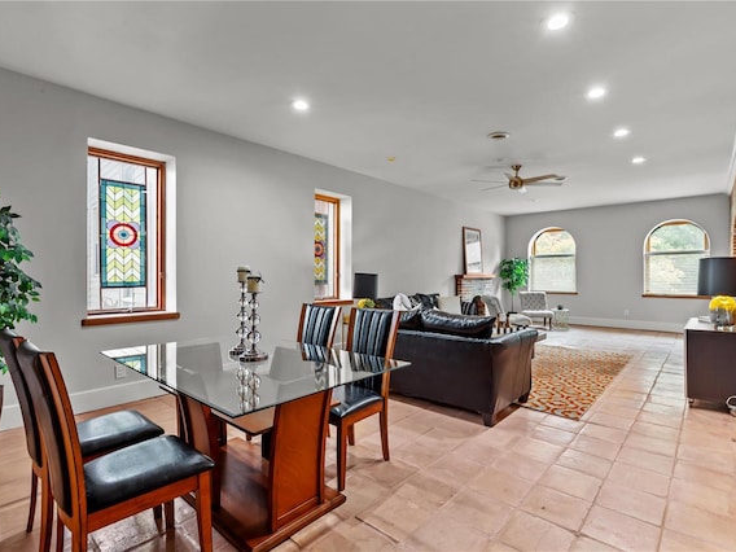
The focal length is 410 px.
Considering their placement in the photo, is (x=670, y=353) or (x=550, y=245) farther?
(x=550, y=245)

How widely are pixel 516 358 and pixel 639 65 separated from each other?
93.1 inches

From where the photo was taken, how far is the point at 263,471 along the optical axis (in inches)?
90.2

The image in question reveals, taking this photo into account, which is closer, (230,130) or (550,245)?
(230,130)

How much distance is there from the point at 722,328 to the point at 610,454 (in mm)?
1901

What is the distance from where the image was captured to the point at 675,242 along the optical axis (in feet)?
25.5

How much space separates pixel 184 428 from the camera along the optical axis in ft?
7.62

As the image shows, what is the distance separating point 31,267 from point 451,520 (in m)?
3.51

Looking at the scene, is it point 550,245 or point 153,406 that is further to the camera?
point 550,245

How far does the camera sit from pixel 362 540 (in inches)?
72.4

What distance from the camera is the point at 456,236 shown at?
8.12 metres

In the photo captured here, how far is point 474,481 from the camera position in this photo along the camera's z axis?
235 centimetres

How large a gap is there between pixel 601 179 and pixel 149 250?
6225mm

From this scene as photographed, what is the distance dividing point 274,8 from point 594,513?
3196mm

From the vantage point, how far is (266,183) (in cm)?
481

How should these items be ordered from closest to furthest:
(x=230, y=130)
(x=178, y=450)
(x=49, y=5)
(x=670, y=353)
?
(x=178, y=450)
(x=49, y=5)
(x=230, y=130)
(x=670, y=353)

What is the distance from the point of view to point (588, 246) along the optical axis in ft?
28.7

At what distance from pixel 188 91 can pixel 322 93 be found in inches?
42.8

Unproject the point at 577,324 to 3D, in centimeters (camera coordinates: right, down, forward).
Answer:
(462, 107, 885)

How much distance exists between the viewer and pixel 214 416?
214 cm

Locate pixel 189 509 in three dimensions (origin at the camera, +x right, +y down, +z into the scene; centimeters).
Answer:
(-90, 118, 211)

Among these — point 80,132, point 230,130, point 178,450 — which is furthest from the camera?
point 230,130

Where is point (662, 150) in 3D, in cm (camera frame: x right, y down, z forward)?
(352, -149, 475)
